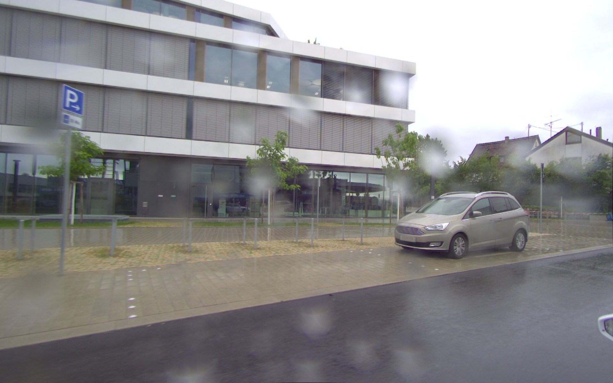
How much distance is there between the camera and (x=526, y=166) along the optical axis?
35.6 meters

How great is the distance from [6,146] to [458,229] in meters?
27.6

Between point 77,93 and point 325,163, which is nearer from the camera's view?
point 77,93

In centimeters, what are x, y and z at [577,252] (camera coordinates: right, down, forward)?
(767, 161, 898)

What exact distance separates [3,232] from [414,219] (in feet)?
42.8

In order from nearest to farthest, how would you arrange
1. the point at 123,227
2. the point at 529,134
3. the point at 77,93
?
the point at 77,93
the point at 123,227
the point at 529,134

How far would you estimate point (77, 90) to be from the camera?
5693 millimetres

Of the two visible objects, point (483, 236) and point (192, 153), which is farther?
point (192, 153)

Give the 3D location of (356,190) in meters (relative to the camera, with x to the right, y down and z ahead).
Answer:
(9.92, -0.68, 64.90)

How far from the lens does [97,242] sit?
8687 millimetres

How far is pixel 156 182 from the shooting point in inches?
919

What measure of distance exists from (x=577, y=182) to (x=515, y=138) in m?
20.5

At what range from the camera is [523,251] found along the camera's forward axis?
867 cm

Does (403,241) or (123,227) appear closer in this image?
(403,241)

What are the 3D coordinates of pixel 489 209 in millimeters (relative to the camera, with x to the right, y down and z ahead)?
(4927, 424, 8580)

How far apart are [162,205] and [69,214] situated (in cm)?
855

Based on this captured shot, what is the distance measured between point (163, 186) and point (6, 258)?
17.6 m

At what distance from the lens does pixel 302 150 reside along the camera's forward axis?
83.1 feet

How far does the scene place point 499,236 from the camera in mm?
8752

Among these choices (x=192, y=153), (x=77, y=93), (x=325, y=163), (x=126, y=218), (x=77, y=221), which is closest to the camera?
(x=77, y=93)

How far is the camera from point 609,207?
3031 centimetres

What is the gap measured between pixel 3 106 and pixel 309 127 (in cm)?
2036

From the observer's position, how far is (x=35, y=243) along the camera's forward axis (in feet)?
26.8
